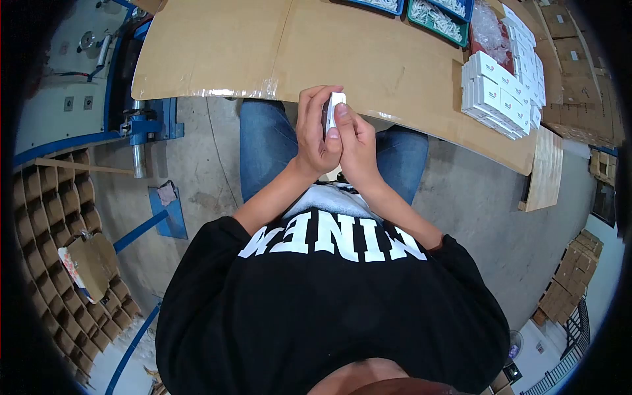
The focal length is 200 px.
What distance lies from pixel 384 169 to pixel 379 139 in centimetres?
18.2

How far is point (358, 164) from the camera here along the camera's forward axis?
0.908 ft

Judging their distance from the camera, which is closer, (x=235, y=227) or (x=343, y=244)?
(x=343, y=244)

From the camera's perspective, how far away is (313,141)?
0.915ft

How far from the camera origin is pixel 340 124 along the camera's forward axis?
26.2cm

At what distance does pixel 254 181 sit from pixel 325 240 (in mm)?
314

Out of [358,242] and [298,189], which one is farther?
[298,189]

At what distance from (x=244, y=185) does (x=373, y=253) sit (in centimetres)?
40.1

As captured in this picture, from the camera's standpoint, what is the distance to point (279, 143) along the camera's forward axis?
0.508 meters

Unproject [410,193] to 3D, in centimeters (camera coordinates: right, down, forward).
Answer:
(27.4, 0.6, 57.7)

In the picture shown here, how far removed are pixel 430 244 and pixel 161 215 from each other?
1782mm

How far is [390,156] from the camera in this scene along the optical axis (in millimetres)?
559

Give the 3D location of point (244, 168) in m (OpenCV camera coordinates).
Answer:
(-0.208, -0.062, 0.520)

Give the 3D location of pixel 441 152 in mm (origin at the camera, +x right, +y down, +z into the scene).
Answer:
(888, -287, 1283)

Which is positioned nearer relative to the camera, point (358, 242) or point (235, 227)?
point (358, 242)

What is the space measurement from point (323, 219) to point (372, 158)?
0.113 meters

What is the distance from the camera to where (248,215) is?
34.5 cm

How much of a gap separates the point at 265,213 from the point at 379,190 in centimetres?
19.3

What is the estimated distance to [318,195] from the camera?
0.341m

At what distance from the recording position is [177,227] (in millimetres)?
1359

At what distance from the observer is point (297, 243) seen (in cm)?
24.3
